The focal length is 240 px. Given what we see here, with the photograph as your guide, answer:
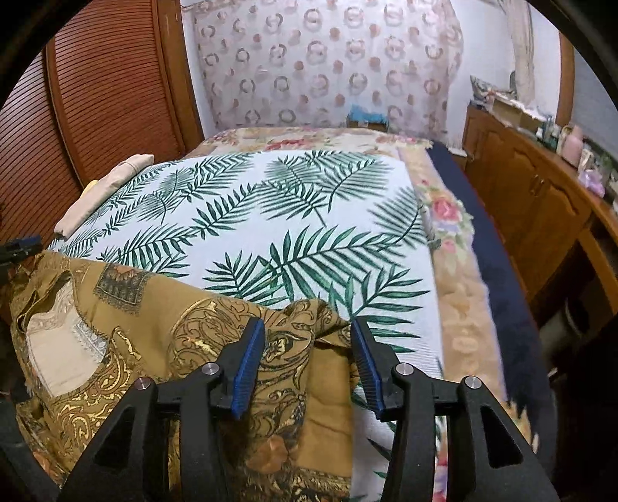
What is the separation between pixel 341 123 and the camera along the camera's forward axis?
1.729 m

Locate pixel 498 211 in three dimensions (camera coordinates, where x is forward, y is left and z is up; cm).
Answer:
(113.8, -119.6, 35.7)

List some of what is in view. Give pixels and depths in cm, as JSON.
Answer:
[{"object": "brown patterned garment", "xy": [128, 328], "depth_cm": 14.9}, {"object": "palm-leaf bedspread", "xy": [309, 216], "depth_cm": 26.9}]

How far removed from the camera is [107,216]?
12.46 inches

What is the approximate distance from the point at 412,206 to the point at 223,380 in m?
0.281

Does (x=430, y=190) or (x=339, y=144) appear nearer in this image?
(x=430, y=190)

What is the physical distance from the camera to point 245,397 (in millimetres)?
76

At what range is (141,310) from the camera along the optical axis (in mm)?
157

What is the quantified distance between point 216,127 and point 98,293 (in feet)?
7.655

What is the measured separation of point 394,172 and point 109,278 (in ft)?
1.276

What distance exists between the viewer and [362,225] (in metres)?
0.252

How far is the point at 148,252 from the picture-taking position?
24.6 cm

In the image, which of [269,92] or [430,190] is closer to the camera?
[430,190]

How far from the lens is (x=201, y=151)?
1.138m

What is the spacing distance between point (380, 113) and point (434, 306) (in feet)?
6.344

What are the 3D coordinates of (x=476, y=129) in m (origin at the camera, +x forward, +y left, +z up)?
(1.279, -1.286, 1.049)

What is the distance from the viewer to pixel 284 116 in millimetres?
1780

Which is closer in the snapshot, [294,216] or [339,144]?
[294,216]
